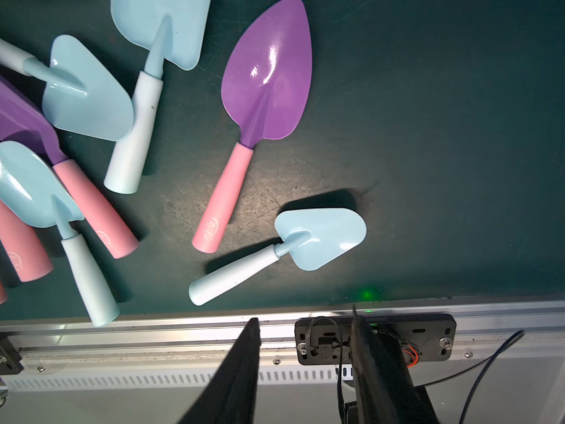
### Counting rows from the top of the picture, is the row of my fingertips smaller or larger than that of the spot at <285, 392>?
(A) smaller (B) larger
(A) smaller

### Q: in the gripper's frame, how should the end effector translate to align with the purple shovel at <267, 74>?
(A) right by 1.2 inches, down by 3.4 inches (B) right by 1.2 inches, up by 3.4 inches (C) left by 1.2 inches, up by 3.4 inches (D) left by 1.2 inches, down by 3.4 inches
(C) left by 1.2 inches, up by 3.4 inches

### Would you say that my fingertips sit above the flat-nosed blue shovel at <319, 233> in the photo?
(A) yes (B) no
(B) no

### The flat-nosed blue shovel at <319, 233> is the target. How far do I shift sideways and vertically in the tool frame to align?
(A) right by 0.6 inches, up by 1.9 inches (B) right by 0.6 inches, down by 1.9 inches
(B) right by 0.6 inches, down by 1.9 inches

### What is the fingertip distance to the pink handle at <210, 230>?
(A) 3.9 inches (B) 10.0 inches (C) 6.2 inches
(C) 6.2 inches

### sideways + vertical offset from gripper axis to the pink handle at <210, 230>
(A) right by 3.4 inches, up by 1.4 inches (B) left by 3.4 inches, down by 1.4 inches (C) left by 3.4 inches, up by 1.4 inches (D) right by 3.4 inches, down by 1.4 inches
(B) left by 3.4 inches, down by 1.4 inches

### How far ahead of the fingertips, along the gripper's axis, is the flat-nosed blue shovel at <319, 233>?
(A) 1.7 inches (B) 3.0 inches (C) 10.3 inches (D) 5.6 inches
(D) 5.6 inches

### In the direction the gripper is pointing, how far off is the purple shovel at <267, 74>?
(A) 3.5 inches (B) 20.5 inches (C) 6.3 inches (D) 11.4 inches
(C) 6.3 inches

